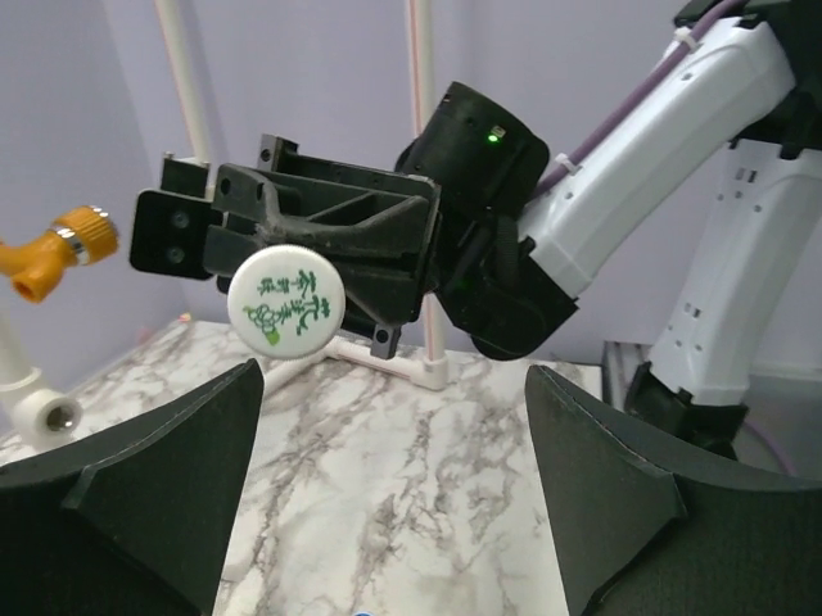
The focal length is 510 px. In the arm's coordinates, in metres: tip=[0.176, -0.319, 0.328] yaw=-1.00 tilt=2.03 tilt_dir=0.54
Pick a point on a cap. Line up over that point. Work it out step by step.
Cap: pixel (287, 291)
Spot straight below the gripper: below the picture
Error right in the picture ≈ -0.023 m
Error up in the picture ≈ -0.013 m, ignoring height (the point only appears above the landing spot because of the viewpoint)
Picture right, in the arm's axes = (cos(yaw), sin(yaw)) = (cos(-1.00), sin(-1.00)) = (0.540, -0.841)
Picture up, in the arm's axes = (-sin(yaw), cos(yaw)) = (0.841, 0.540)
Move = error right · picture right + error up · picture up = -0.023 · (0.540, -0.841) + (-0.013) · (0.841, 0.540) = (-0.023, 0.012) m
Goal = tip + move = (0.176, -0.319) + (-0.023, 0.012) = (0.153, -0.307) m
Distance to move = √((-0.023)² + 0.012²) = 0.026 m
Lined up before the move (within 0.02 m)? 0.026 ≥ 0.02, so no
